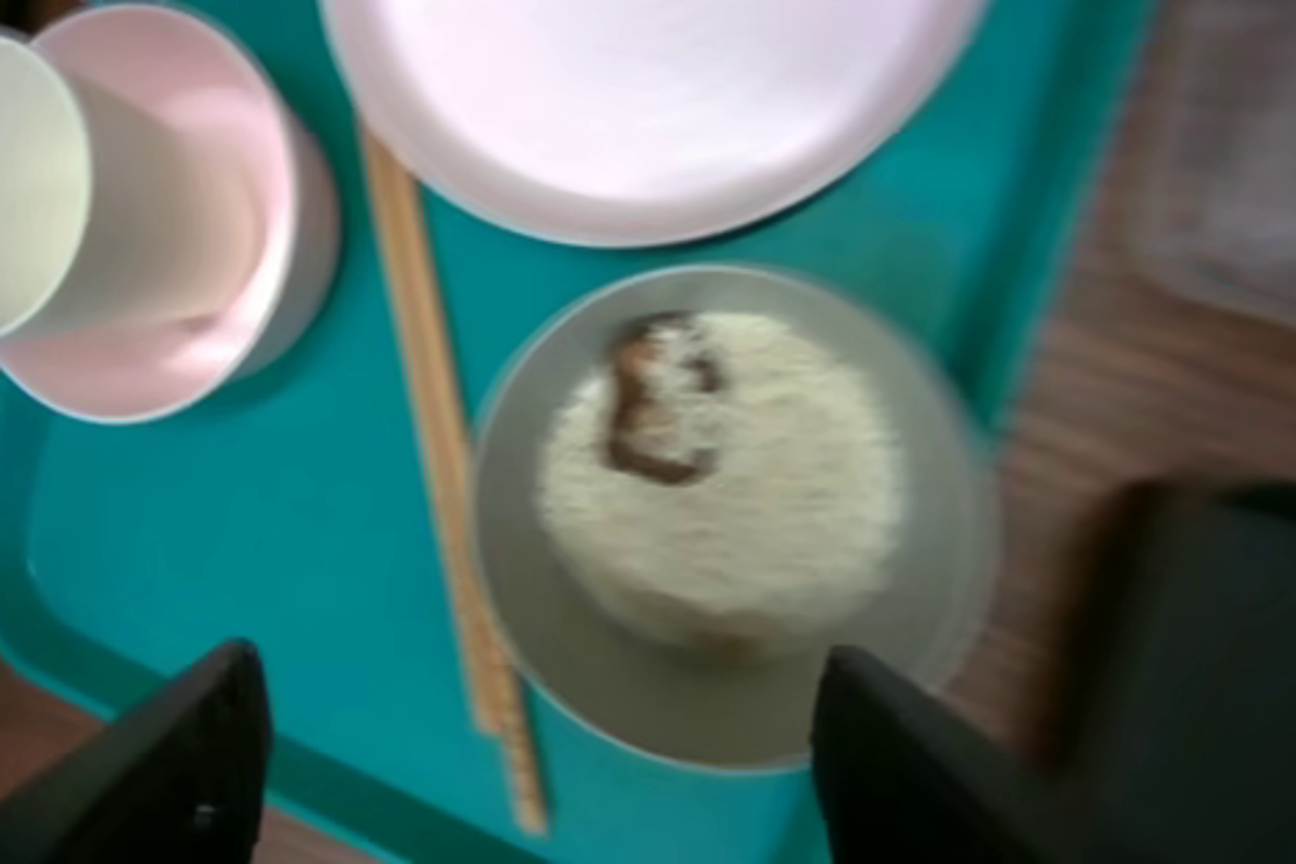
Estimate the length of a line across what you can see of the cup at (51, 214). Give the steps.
Physical size ≈ 6.7 cm
Edge pixels: (33, 51), (65, 331)
Size in pixels = sqrt((65 - 33)^2 + (331 - 51)^2) = 282 px
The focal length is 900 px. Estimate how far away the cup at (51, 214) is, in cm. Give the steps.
Depth = focal length * physical size / size in pixels = 900 * 6.7 / 282 = 21.4 cm
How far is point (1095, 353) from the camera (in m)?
0.231
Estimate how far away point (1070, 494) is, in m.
0.232
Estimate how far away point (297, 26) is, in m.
0.289
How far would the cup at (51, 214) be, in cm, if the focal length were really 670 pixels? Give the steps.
Depth = focal length * physical size / size in pixels = 670 * 6.7 / 282 = 15.9 cm
